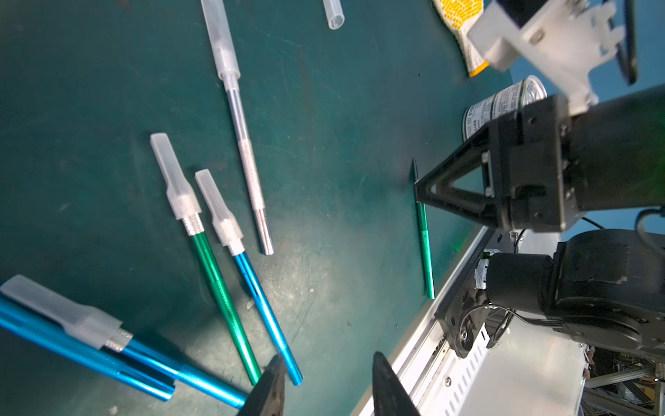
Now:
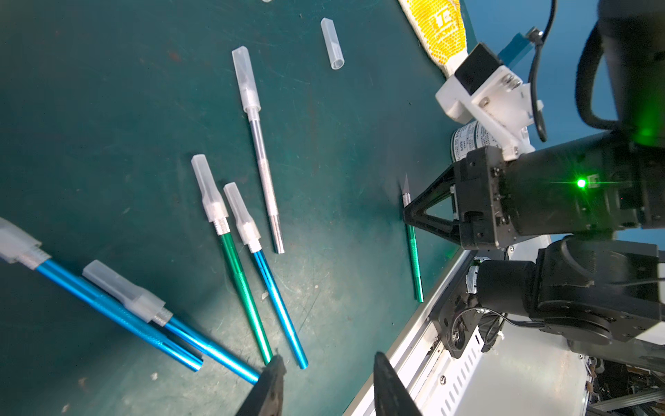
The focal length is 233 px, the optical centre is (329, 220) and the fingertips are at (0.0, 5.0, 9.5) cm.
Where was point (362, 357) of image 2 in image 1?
[363, 365]
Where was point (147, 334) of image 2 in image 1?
[98, 363]
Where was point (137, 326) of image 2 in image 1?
[84, 354]
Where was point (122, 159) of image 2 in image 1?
[54, 140]
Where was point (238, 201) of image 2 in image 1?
[213, 193]
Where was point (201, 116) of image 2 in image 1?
[162, 84]
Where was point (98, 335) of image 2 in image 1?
[31, 368]
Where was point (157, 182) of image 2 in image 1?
[104, 170]
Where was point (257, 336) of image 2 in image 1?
[241, 353]
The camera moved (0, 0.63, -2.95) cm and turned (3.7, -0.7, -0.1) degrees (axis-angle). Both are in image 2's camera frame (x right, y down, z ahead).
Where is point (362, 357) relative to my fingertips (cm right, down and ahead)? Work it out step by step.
In image 1: (363, 365)
Lens distortion: small
Without the rotation = (363, 365) rotated by (-3.7, 0.7, 0.1) degrees = (367, 387)
Disparity in y = 387 - 357 = 30 px
Pixels from centre = 387 - 220 = 167 px
Depth = (focal length * move down - pixels from centre * move ahead) / disparity = (233 * 0.63 - 167 * (-2.95)) / 30 = (146.79 - (-492.65)) / 30 = 639.44 / 30 = 21.3 cm
Right of the camera: about 3.1 cm
Down from the camera: about 11.7 cm
Offset = (right, down, depth) - fingertips = (3.1, 11.7, 21.3) - (0.0, 5.0, 9.5) = (3.1, 6.7, 11.8) cm
Between the fingers? no
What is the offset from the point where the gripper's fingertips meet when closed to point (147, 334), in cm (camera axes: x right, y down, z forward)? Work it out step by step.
In image 1: (98, 363)
Lens distortion: small
Without the rotation = (98, 363) rotated by (-3.7, 0.7, 0.1) degrees = (94, 382)
Disparity in x = 94 - 147 = -53 px
Pixels from centre = 94 - 329 = -235 px
Depth = (focal length * move right - pixels from centre * move ahead) / disparity = (233 * 0 - (-235) * (-2.95)) / (-53) = (0 - 693.25) / (-53) = -693.25 / (-53) = 13.1 cm
Right of the camera: about -10.3 cm
Down from the camera: about 6.0 cm
Offset = (right, down, depth) - fingertips = (-10.3, 6.0, 13.1) - (0.0, 5.0, 9.5) = (-10.3, 1.0, 3.6) cm
Between the fingers? no
